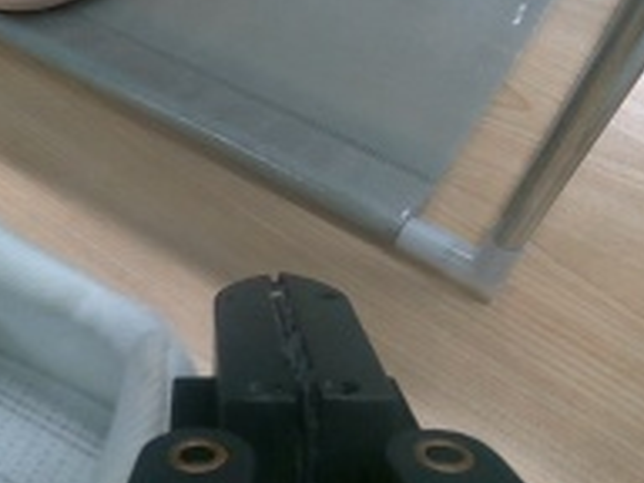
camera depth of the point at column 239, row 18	296mm
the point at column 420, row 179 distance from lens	260mm
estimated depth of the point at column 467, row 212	258mm
